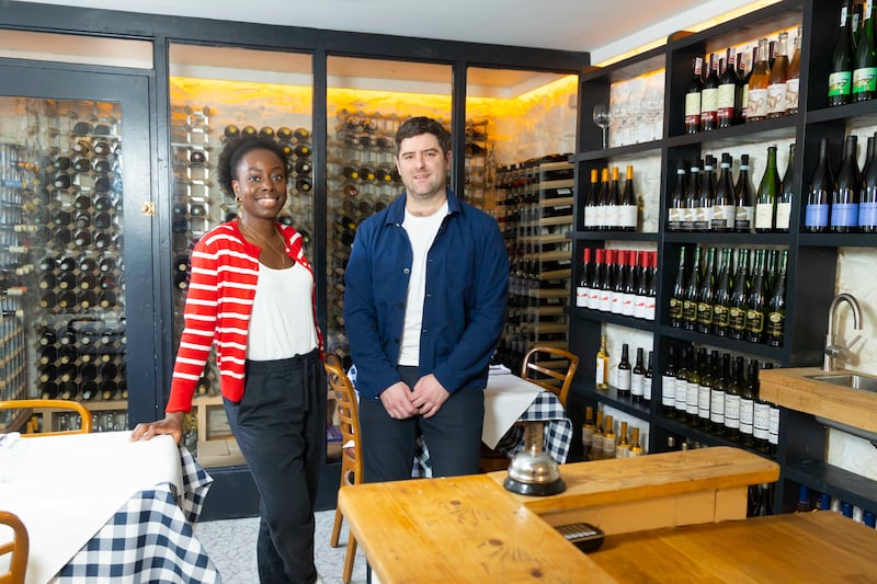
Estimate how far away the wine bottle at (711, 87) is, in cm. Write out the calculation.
Edge pixels: (712, 54), (707, 130)
True size ≈ 31.2 cm
Size in pixels = √((712 - 707)² + (130 - 54)²) = 76 px
Focal length ≈ 680 px
Depth = focal length × true size / size in pixels = 680 × 31.2 / 76 = 279.2 cm
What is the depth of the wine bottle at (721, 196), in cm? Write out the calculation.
Edge pixels: (723, 153), (723, 231)
True size ≈ 31.0 cm
Size in pixels = 231 - 153 = 78 px
Depth = focal length × true size / size in pixels = 680 × 31.0 / 78 = 270.3 cm
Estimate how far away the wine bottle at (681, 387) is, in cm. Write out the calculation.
Edge pixels: (683, 347), (681, 419)
True size ≈ 31.2 cm
Size in pixels = √((683 - 681)² + (419 - 347)²) = 72 px
Depth = focal length × true size / size in pixels = 680 × 31.2 / 72 = 294.7 cm
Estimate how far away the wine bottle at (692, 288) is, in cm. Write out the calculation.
Edge pixels: (696, 245), (688, 330)
True size ≈ 36.7 cm
Size in pixels = √((696 - 688)² + (330 - 245)²) = 85 px
Depth = focal length × true size / size in pixels = 680 × 36.7 / 85 = 293.6 cm
